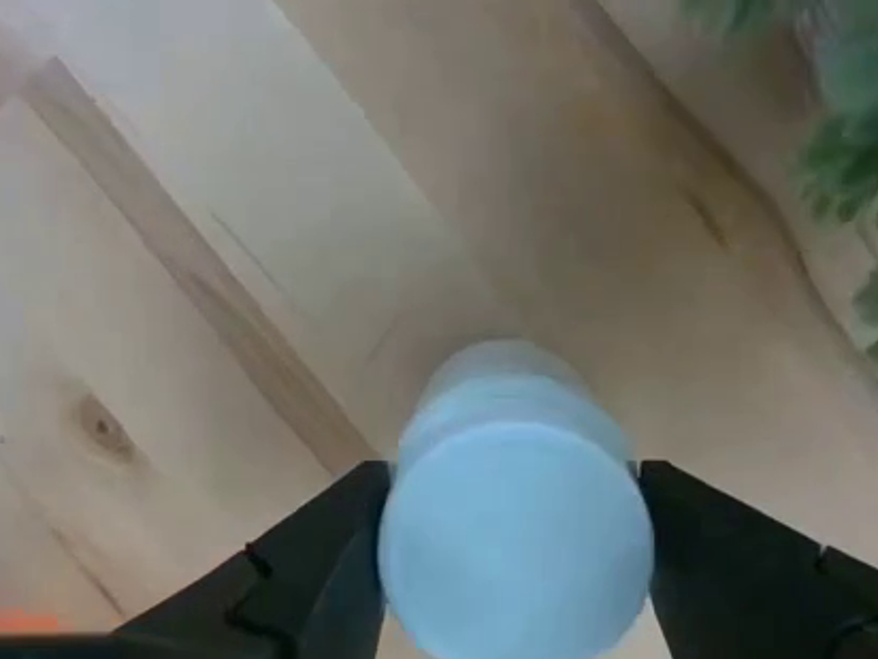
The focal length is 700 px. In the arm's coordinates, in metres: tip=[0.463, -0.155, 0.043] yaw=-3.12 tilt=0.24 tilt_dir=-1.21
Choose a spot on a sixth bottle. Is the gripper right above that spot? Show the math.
Sixth bottle: pixel (516, 532)
Where the gripper would land: (527, 499)
Offset right in the image ≈ -0.002 m
Offset up in the image ≈ 0.000 m
Image right, in the arm's axes = (cos(yaw), sin(yaw)) = (cos(-3.12), sin(-3.12)) = (-1.000, -0.022)
Image up, in the arm's axes = (-sin(yaw), cos(yaw)) = (0.022, -1.000)
Move = offset right × image right + offset up × image up = -0.002 × (-1.000, -0.022) + 0.000 × (0.022, -1.000) = (0.002, 0.000) m
Goal = tip + move = (0.463, -0.155) + (0.002, 0.000) = (0.465, -0.155) m
Distance to move = √(0.002² + 0.000²) = 0.002 m
Lined up (within 0.02 m)? 0.002 < 0.02, so yes
